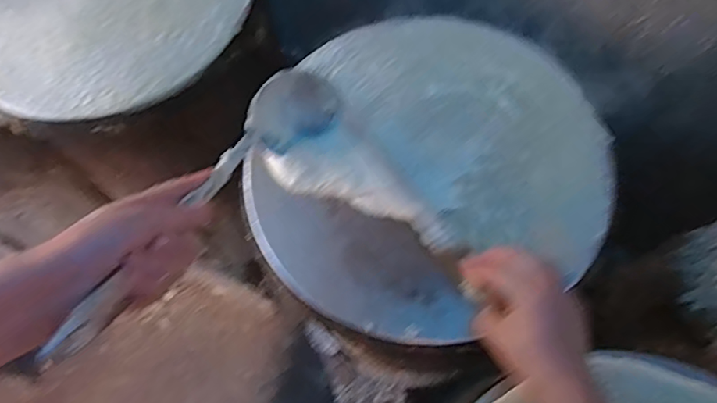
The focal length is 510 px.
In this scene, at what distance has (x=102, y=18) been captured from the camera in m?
0.629

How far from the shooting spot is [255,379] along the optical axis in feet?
4.066

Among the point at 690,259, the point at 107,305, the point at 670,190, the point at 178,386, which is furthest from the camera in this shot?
the point at 178,386

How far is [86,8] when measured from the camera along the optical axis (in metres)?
0.641

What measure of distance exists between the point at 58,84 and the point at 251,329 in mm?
827

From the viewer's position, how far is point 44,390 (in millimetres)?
1262

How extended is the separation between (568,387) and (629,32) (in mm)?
668

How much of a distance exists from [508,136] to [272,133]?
0.244m

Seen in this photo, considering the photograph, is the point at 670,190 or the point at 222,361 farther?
the point at 222,361

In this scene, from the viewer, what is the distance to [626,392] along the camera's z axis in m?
0.435

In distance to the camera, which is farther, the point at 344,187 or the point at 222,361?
the point at 222,361

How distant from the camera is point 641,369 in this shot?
17.44 inches

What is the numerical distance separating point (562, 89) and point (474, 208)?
179 mm

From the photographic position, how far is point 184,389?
1.251 m

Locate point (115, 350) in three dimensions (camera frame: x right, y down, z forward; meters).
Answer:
(-0.612, 0.376, 1.300)

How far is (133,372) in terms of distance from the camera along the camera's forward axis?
4.210 ft

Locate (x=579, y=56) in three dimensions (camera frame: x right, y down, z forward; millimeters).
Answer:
(376, -246, 866)

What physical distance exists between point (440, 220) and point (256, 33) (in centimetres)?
34.2

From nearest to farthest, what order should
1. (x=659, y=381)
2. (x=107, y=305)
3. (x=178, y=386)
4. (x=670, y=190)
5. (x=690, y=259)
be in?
(x=107, y=305)
(x=659, y=381)
(x=690, y=259)
(x=670, y=190)
(x=178, y=386)

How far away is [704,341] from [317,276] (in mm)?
437

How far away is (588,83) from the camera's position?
883 millimetres

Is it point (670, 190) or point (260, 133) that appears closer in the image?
point (260, 133)

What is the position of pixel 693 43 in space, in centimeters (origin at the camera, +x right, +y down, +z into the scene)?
(51.7, -24.4, 78.1)
